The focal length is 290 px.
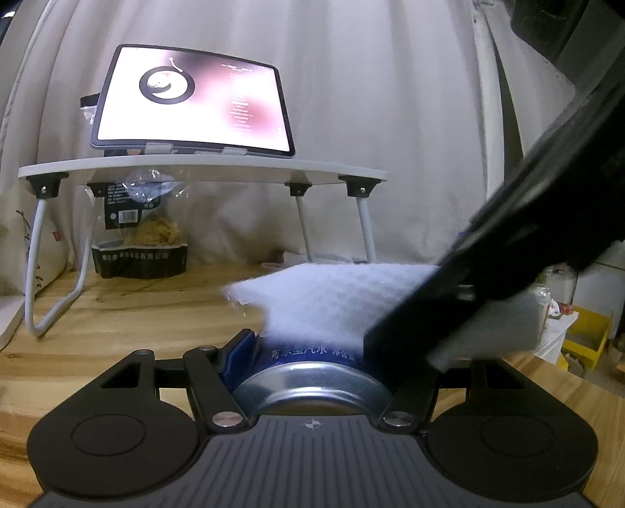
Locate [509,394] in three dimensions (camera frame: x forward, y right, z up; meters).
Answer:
(0.062, 0.055, -0.036)

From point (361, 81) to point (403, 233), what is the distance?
1.453ft

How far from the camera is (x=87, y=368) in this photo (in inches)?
8.48

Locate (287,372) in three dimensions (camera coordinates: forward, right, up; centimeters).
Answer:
(8.1, -0.7, -3.1)

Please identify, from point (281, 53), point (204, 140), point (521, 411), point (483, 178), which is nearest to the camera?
point (521, 411)

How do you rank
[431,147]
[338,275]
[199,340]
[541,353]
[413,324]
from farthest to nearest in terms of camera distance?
1. [431,147]
2. [541,353]
3. [199,340]
4. [338,275]
5. [413,324]

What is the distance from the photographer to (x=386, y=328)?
8.6 centimetres

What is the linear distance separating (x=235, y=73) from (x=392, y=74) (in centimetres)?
58.6

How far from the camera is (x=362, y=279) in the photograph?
3.91 inches

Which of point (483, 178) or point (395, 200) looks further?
point (483, 178)

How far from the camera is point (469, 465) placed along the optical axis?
0.042 metres

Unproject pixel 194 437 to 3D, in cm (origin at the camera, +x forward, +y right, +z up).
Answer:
(5.1, -2.5, -3.7)

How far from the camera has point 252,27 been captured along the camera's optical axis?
536mm

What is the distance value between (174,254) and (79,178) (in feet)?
1.065

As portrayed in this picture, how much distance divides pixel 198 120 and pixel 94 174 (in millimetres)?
137

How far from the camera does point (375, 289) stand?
97 mm

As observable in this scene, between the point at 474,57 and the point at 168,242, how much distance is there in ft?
4.131

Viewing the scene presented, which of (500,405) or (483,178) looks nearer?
(500,405)

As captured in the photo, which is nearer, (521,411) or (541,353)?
(521,411)

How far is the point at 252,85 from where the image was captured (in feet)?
1.093

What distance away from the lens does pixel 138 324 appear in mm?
334

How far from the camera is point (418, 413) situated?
2.42 inches

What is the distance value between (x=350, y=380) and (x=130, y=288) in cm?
52.6
